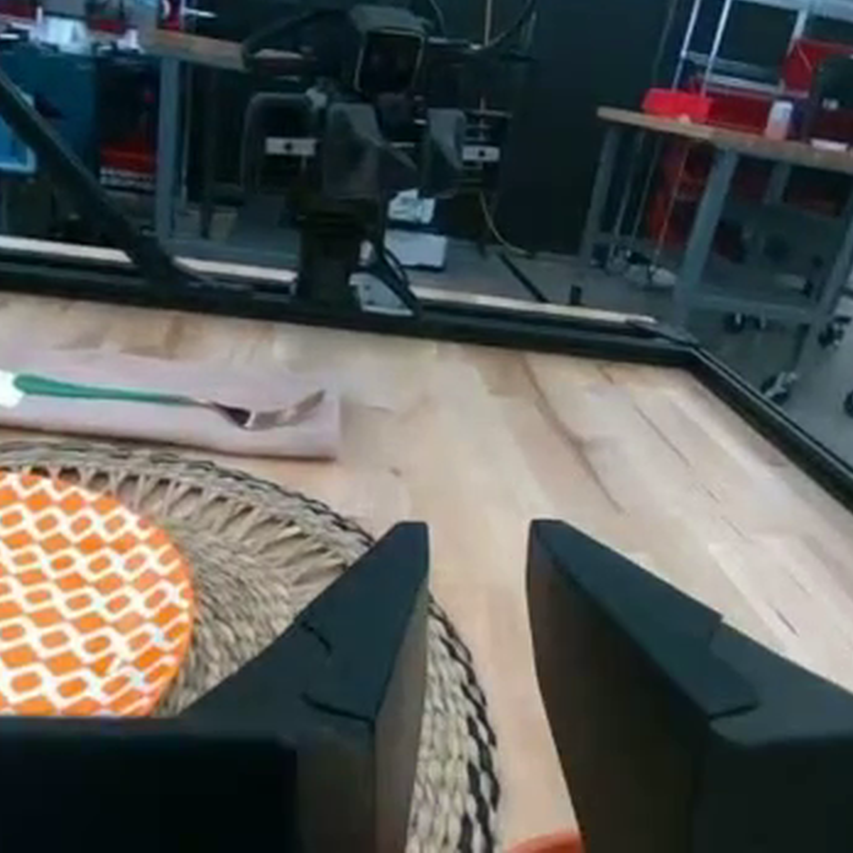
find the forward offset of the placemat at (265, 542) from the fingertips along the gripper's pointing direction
10.2 inches
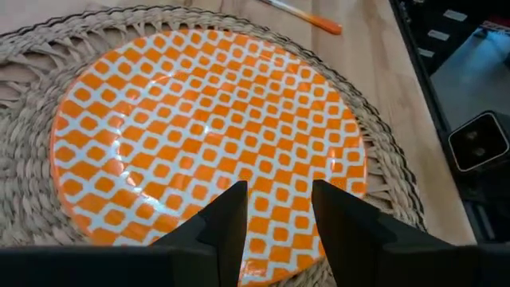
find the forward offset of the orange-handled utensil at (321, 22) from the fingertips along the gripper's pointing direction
11.3 inches
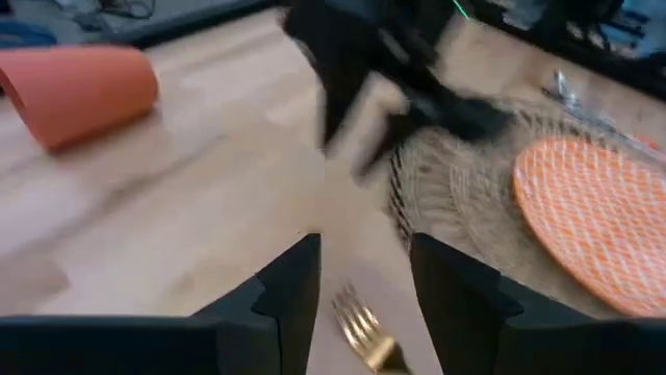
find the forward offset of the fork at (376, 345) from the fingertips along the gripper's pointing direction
3.3 inches
